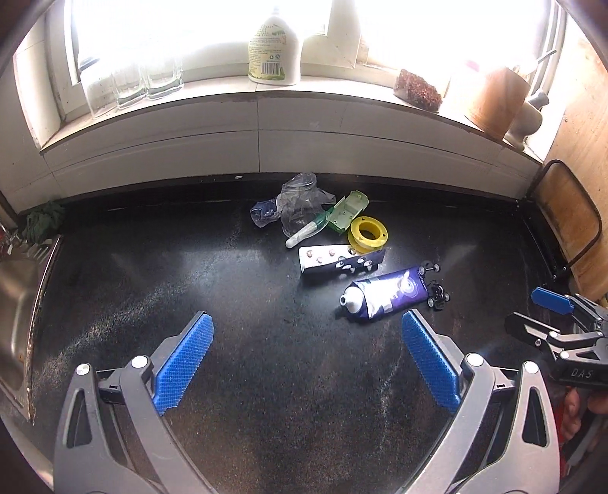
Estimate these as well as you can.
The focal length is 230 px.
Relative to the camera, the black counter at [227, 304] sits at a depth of 0.26 meters.
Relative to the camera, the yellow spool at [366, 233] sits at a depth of 0.35 meters.
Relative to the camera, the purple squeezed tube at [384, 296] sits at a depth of 0.27 meters.
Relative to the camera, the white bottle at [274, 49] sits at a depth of 0.21 meters.
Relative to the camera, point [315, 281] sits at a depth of 0.29 meters.
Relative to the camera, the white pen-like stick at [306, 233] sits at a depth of 0.32 meters.
